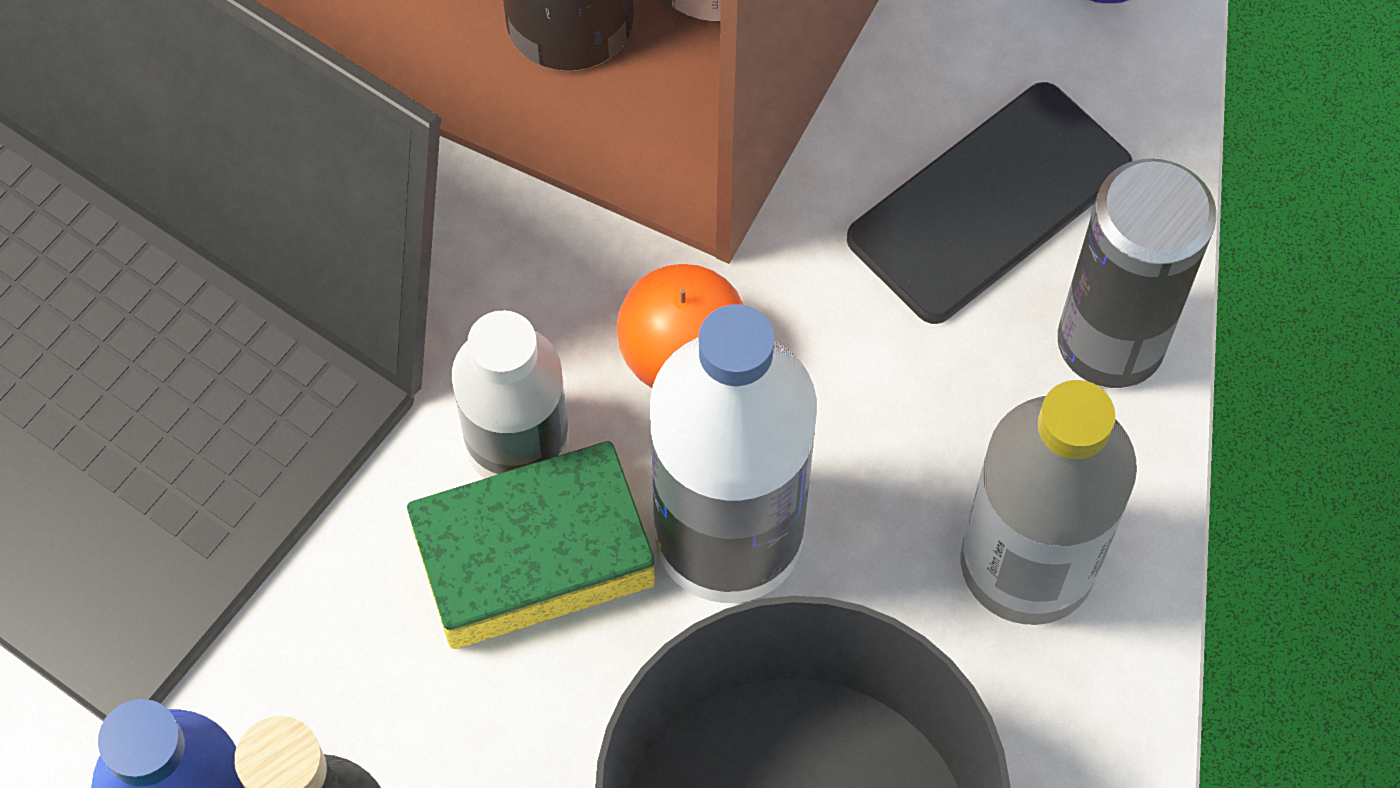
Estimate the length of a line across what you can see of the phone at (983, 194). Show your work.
Physical span ≈ 6.9 cm
Endpoints: (948, 149), (1030, 252)
Span in the image = √((1030 - 948)² + (252 - 149)²) = 132 px
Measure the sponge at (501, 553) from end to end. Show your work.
Physical span ≈ 9.9 cm
Endpoints: (427, 577), (636, 510)
Span in the image = √((636 - 427)² + (577 - 510)²) = 219 px
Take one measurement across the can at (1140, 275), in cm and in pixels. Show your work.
Physical span ≈ 5.2 cm
Endpoints: (1080, 252), (1188, 294)
Span in the image = √((1188 - 1080)² + (294 - 252)²) = 116 px
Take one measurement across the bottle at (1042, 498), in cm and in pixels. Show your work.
Physical span ≈ 6.2 cm
Endpoints: (980, 474), (1116, 528)
Span in the image = √((1116 - 980)² + (528 - 474)²) = 146 px
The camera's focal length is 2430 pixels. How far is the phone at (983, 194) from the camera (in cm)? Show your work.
Depth = focal length × physical span / span in the image = 2430 × 6.9 / 132 = 127.0 cm
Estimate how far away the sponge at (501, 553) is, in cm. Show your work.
Depth = focal length × physical span / span in the image = 2430 × 9.9 / 219 = 109.8 cm
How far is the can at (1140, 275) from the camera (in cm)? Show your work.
Depth = focal length × physical span / span in the image = 2430 × 5.2 / 116 = 108.9 cm
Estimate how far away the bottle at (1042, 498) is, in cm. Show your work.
Depth = focal length × physical span / span in the image = 2430 × 6.2 / 146 = 103.2 cm
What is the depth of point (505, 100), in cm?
123.7
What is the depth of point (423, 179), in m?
1.035
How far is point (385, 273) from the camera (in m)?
1.101
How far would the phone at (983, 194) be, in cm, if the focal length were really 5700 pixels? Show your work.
Depth = focal length × physical span / span in the image = 5700 × 6.9 / 132 = 298.0 cm
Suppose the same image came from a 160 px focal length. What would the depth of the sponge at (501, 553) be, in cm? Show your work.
Depth = focal length × physical span / span in the image = 160 × 9.9 / 219 = 7.2 cm
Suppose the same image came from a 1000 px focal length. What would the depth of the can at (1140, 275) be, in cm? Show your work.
Depth = focal length × physical span / span in the image = 1000 × 5.2 / 116 = 44.8 cm
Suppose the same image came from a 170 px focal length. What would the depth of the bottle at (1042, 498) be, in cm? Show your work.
Depth = focal length × physical span / span in the image = 170 × 6.2 / 146 = 7.2 cm
